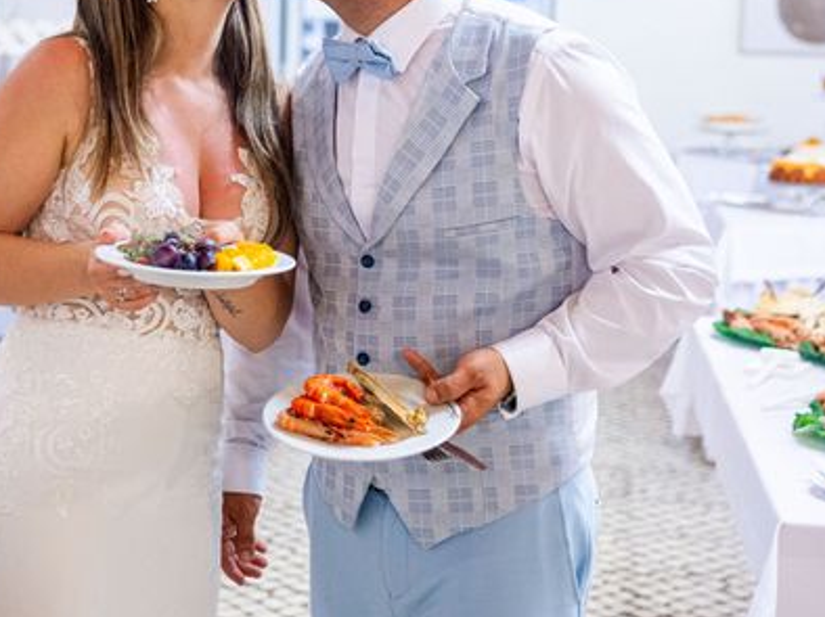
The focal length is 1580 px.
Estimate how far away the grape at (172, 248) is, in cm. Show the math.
Edge pixels: (119, 246), (219, 252)
Physical size ≈ 12.2 cm
Apparent size = √((219 − 119)² + (252 − 246)²) = 100 px
Depth = focal length × physical size ÷ apparent size = 1580 × 12.2 ÷ 100 = 192.8 cm
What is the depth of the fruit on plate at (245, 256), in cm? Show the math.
Edge pixels: (214, 257), (276, 254)
Physical size ≈ 7.5 cm
Apparent size = √((276 − 214)² + (257 − 254)²) = 62 px
Depth = focal length × physical size ÷ apparent size = 1580 × 7.5 ÷ 62 = 191.1 cm
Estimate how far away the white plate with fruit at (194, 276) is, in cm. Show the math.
Edge pixels: (97, 260), (294, 257)
Physical size ≈ 23.7 cm
Apparent size = √((294 − 97)² + (260 − 257)²) = 197 px
Depth = focal length × physical size ÷ apparent size = 1580 × 23.7 ÷ 197 = 190.1 cm
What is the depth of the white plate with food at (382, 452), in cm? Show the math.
Edge pixels: (274, 439), (455, 406)
Physical size ≈ 21.3 cm
Apparent size = √((455 − 274)² + (439 − 406)²) = 184 px
Depth = focal length × physical size ÷ apparent size = 1580 × 21.3 ÷ 184 = 182.9 cm
